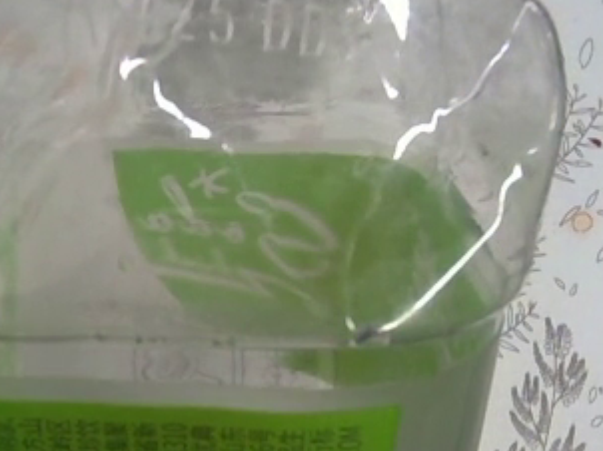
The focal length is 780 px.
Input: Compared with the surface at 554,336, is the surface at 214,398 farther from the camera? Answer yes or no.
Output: No
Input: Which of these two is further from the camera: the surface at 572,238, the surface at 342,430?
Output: The surface at 572,238
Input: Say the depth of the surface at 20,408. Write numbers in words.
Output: Six centimetres
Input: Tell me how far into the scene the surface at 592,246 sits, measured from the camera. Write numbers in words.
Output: Thirty-one centimetres
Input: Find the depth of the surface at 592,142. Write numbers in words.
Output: Thirty-two centimetres
